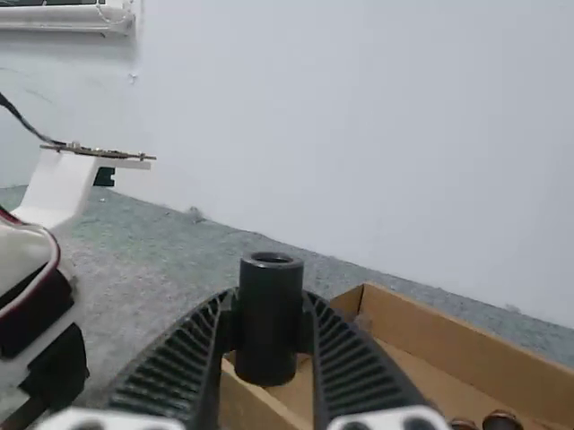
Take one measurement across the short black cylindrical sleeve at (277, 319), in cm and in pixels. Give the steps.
Real size ~ 1.9 cm
Edge pixels: (236, 319), (301, 319)
Size in pixels = 301 - 236 = 65 px
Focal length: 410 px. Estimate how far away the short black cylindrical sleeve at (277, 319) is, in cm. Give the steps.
Distance = focal length * real size / size in pixels = 410 * 1.9 / 65 = 12.0 cm
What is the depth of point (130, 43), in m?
0.585
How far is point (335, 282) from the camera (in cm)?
45.0
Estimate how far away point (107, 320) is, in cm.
32.9
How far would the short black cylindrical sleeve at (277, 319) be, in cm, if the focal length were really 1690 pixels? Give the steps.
Distance = focal length * real size / size in pixels = 1690 * 1.9 / 65 = 49.4 cm
